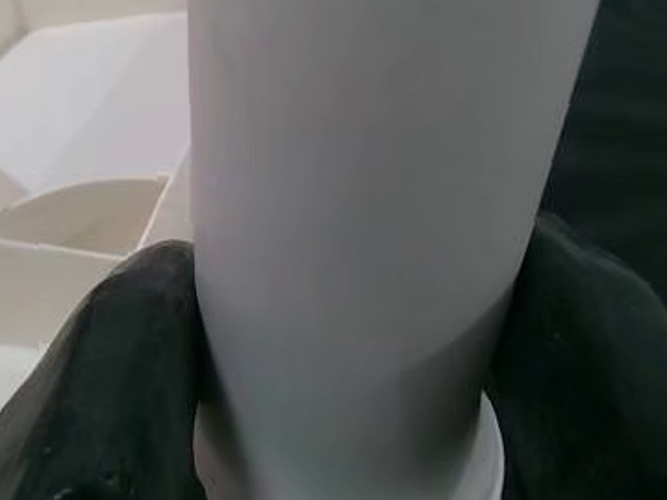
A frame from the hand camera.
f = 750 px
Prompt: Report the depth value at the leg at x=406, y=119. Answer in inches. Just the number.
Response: 2.4

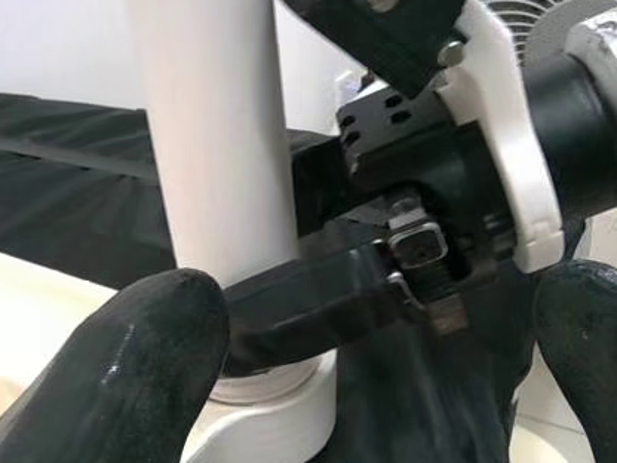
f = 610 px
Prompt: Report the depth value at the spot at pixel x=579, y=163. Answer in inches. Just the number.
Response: 6.0

